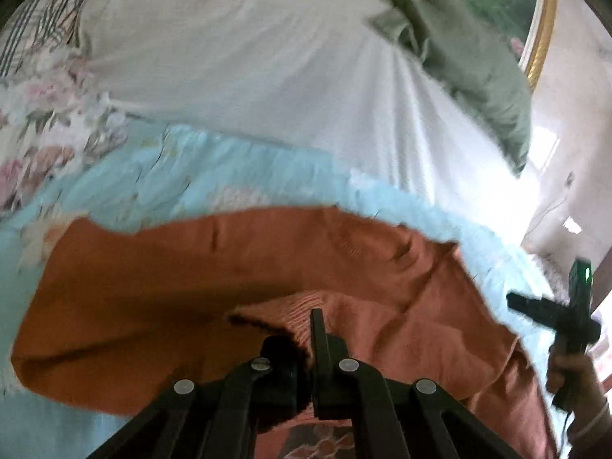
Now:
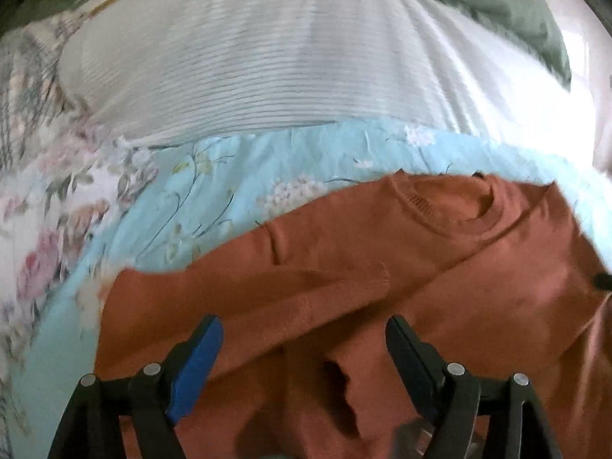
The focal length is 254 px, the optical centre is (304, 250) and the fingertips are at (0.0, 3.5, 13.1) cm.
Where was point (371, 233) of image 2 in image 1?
[298, 249]
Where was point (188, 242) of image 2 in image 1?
[141, 212]
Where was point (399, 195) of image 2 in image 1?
[328, 225]
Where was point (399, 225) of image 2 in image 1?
[322, 249]
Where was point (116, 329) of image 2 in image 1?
[58, 274]
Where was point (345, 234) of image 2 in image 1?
[275, 244]
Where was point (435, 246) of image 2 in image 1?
[349, 274]
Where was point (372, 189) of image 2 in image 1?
[307, 214]
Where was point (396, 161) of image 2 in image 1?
[334, 196]
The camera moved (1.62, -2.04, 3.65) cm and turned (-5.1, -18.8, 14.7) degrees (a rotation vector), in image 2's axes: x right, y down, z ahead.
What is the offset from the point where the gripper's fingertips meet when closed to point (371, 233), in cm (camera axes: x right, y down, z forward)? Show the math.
Same point in image 1: (298, 249)
Lens distortion: small
Corrected for the turn = (298, 249) rotated by (5.1, 18.8, -14.7) degrees = (380, 216)
Shift in y = 216 - 233 = -17 px
Pixels from centre = 216 - 250 = -34 px
Depth = (focal length * move down - pixels from centre * move ahead) / shift = (254 * (-2.04) - (-34) * 3.65) / (-17) = (-518.16 - (-124.1)) / (-17) = -394.06 / (-17) = 23.2 cm
Right of the camera = (x - centre x) * depth / focal length = (371 - 304) * 23.2 / 254 = 6.1 cm
Down from the camera = (y - centre y) * depth / focal length = (233 - 250) * 23.2 / 254 = -1.6 cm
Offset = (right, down, depth) - fingertips = (6.1, -1.6, 23.2) - (0.0, 3.5, 13.1) = (6.1, -5.1, 10.1) cm
Would closing now pinch that exact spot? no
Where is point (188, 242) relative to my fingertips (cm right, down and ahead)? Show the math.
Same point in image 1: (141, 212)
Lens distortion: too large to triangulate
Estimated depth ~ 23.7 cm
Right of the camera ~ -11.7 cm
Down from the camera ~ -0.7 cm
Offset = (right, down, depth) - fingertips = (-11.7, -0.7, 23.7) - (0.0, 3.5, 13.1) = (-11.7, -4.2, 10.6) cm
Would closing now pinch that exact spot? no
